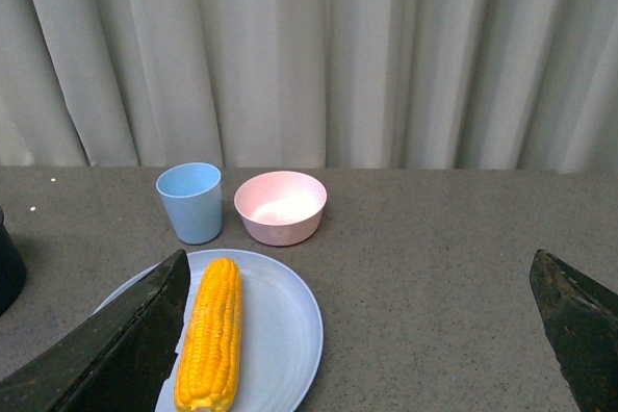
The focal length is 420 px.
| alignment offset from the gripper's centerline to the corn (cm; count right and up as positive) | (-9.3, -22.7) |
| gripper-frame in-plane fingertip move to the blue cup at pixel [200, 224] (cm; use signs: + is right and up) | (-15.3, -24.5) |
